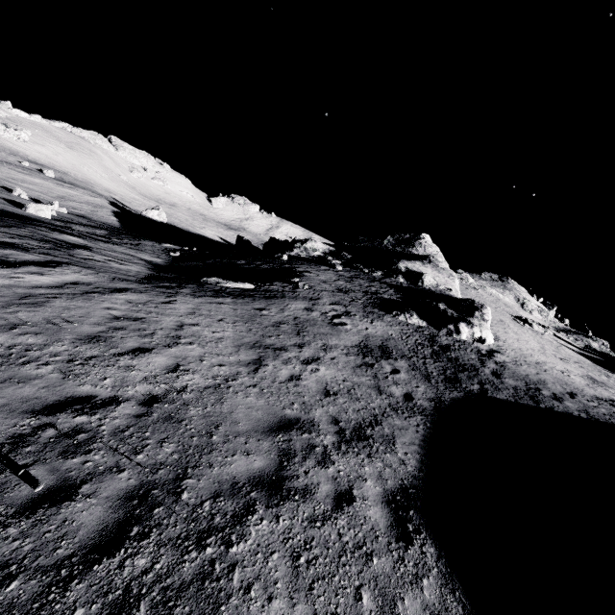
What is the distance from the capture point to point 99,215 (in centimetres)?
4750

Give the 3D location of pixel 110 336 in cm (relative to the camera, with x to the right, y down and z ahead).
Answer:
(-504, 75, 786)

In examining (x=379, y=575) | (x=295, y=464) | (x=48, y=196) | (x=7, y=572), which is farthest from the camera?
(x=48, y=196)

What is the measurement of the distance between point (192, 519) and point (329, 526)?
1984 millimetres

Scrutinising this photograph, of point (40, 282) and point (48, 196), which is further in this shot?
point (48, 196)

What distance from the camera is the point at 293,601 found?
3.54 meters

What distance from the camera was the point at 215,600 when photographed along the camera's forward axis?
3348 mm

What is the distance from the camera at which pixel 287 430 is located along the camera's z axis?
21.4 ft

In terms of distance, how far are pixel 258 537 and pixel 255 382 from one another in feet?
13.6

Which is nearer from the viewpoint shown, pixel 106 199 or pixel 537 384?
pixel 537 384

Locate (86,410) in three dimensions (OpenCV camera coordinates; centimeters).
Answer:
(-393, 184, 548)

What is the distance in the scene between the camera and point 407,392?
10727 mm

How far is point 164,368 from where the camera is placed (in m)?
7.36

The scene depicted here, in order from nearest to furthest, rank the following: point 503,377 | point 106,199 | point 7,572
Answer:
point 7,572 → point 503,377 → point 106,199

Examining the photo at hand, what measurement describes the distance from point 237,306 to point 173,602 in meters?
11.3

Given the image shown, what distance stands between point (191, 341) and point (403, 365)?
8.56 metres

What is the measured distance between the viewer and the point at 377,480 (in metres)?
5.93

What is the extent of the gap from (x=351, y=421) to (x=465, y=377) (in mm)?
8649

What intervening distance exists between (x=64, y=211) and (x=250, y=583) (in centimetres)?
4374

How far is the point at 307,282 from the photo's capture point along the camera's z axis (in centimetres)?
2250

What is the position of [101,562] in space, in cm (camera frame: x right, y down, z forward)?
(-229, 283, 342)

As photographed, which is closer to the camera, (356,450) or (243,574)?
(243,574)

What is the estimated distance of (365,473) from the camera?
6.03 metres
